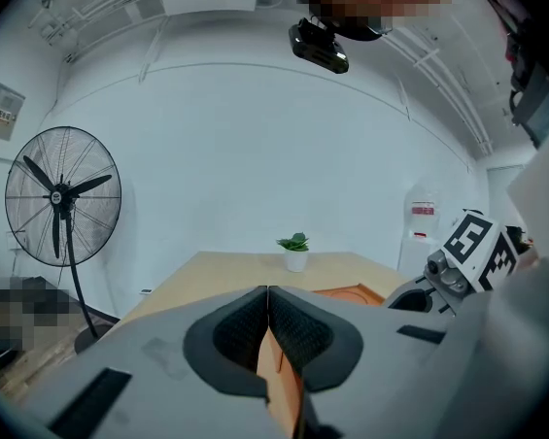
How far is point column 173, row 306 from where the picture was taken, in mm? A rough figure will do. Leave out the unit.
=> 285
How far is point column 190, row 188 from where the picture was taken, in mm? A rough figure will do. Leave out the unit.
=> 744
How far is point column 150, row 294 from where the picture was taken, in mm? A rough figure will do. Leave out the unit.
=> 302
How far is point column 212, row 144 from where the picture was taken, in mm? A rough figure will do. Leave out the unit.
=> 750
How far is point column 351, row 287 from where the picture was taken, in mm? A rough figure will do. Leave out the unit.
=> 335
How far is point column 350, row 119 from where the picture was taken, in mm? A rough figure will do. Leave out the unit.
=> 913
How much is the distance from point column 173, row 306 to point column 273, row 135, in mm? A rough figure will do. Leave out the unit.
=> 933
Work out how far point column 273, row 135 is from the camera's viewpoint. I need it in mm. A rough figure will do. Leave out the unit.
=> 814
